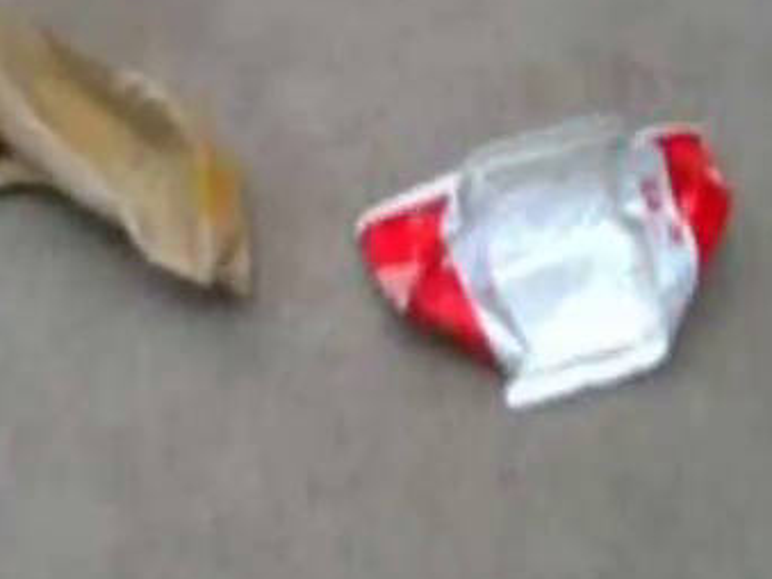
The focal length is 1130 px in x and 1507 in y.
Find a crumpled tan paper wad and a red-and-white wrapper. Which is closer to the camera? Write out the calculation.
Crumpled tan paper wad: pixel (99, 144), depth ≈ 51.0 cm
Red-and-white wrapper: pixel (554, 247), depth ≈ 46.0 cm
Comparison: 46.0 < 51.0
Closer to the camera: red-and-white wrapper
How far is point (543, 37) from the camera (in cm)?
60.5
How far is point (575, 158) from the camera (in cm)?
45.6
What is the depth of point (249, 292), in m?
0.490
